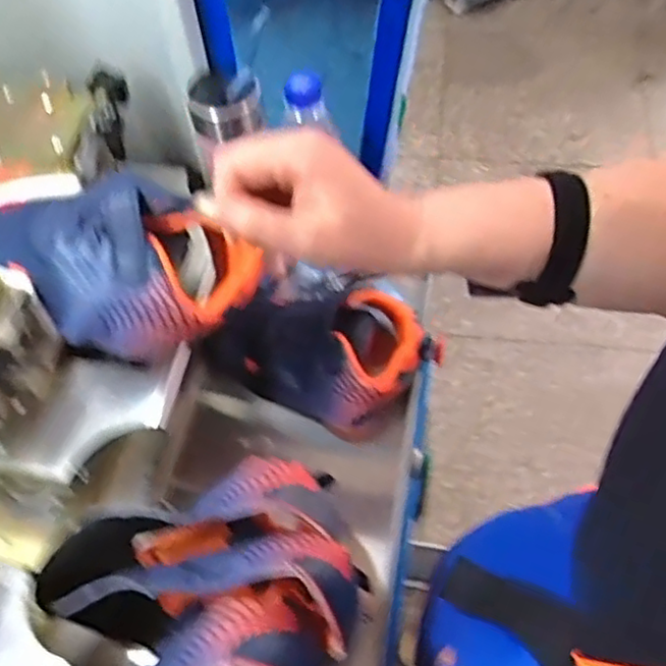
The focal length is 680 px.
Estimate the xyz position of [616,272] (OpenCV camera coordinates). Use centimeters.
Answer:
(17.0, -3.6, 40.8)

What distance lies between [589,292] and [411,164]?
1.64 meters

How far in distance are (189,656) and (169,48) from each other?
495mm

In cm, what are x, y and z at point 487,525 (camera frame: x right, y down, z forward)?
(13.5, 16.9, 58.5)

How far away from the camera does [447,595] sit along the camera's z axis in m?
0.48

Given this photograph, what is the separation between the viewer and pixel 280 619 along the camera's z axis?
458mm

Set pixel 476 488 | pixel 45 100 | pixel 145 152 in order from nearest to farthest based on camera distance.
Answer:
pixel 45 100 → pixel 145 152 → pixel 476 488

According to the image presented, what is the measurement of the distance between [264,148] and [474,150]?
5.955ft

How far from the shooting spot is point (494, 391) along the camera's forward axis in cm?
156.6

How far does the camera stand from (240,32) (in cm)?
249.4

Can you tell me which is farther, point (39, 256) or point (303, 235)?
point (39, 256)

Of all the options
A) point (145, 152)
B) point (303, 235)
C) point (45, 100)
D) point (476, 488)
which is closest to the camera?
point (303, 235)

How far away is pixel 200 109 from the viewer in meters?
0.57

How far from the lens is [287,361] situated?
65.7 cm

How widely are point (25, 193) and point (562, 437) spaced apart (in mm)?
1279

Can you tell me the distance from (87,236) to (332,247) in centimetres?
19.5

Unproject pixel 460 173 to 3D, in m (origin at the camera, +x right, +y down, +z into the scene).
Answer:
(0.367, -0.455, 1.976)

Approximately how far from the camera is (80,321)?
467 mm

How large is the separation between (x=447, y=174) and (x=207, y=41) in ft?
4.98

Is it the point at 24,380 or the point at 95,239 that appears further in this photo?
the point at 24,380

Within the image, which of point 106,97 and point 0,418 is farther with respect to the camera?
point 106,97

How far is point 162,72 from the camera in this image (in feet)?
2.10

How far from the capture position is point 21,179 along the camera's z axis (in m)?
0.53
